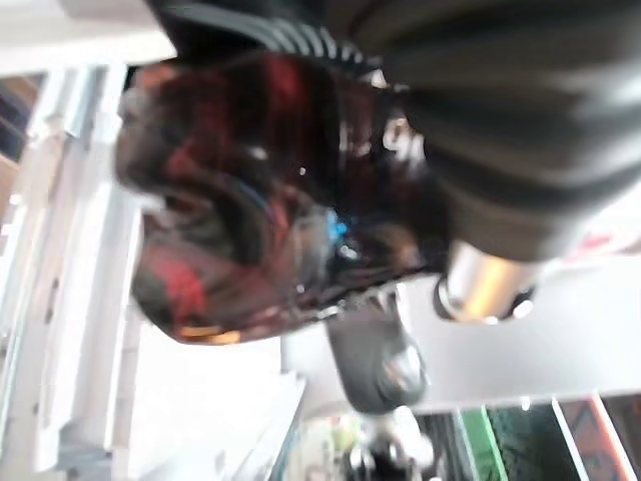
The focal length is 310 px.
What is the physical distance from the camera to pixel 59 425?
18.8 centimetres

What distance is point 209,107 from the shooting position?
0.079 meters

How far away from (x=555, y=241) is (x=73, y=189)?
12.48 inches

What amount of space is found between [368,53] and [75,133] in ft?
1.040

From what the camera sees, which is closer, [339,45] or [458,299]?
[339,45]

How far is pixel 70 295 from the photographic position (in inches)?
8.50

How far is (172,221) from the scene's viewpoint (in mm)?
86

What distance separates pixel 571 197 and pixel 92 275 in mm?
271

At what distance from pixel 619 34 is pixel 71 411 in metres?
0.280

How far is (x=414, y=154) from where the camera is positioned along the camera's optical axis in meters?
0.089

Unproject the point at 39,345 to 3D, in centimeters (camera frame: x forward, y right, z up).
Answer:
(20.8, -19.0, -5.8)

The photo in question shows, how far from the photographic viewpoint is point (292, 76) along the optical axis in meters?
0.078

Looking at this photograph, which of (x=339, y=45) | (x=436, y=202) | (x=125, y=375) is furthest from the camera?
(x=125, y=375)

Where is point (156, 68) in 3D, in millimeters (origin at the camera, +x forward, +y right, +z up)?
(76, -41, 46)

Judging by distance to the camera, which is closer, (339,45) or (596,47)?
(596,47)

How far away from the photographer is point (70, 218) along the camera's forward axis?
0.797ft

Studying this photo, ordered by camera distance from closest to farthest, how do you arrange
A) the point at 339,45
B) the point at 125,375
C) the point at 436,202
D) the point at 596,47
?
the point at 596,47 < the point at 339,45 < the point at 436,202 < the point at 125,375

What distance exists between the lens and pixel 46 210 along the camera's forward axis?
0.796ft

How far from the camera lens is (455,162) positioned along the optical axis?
0.064 meters

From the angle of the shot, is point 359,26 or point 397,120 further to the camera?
point 397,120

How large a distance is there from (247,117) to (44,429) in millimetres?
226

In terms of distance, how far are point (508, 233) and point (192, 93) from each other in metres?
0.080

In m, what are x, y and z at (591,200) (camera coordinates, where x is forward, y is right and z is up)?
(0.056, 0.047, 0.010)
